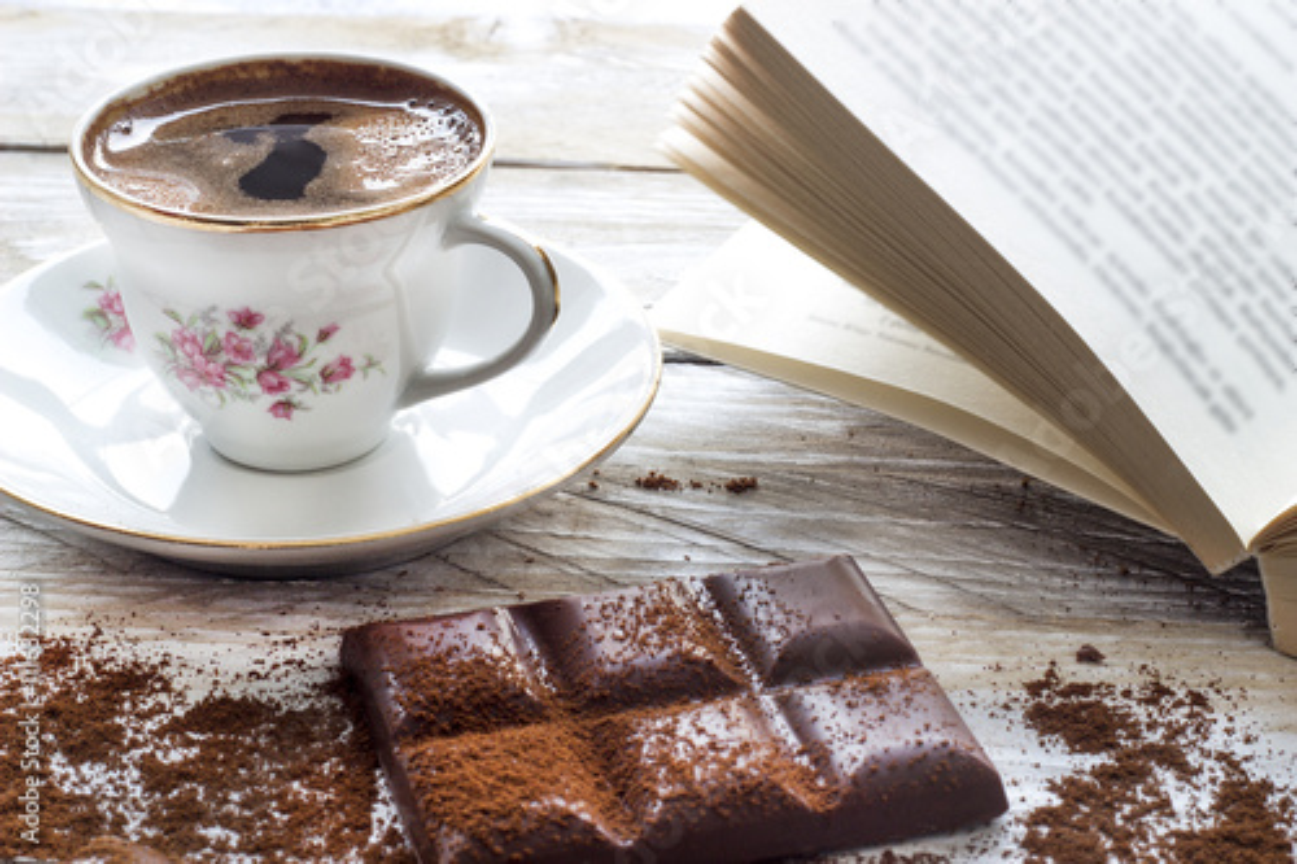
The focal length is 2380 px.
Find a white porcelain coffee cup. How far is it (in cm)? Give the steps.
Position in the image: (307, 299)
Edges: (120, 284), (556, 315)
Apparent size = √((556 - 120)² + (315 - 284)²) = 437 px
Real size ≈ 7.2 cm
Depth = focal length · real size / apparent size = 2380 · 7.2 / 437 = 39.2 cm
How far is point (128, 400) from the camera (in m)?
0.42
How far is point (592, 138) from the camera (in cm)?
54.6
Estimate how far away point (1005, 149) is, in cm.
38.6
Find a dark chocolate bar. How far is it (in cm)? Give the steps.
Position in the image: (670, 725)
Edges: (374, 725), (971, 735)
Apparent size = √((971 - 374)² + (735 - 725)²) = 597 px
Real size ≈ 8.6 cm
Depth = focal length · real size / apparent size = 2380 · 8.6 / 597 = 34.3 cm
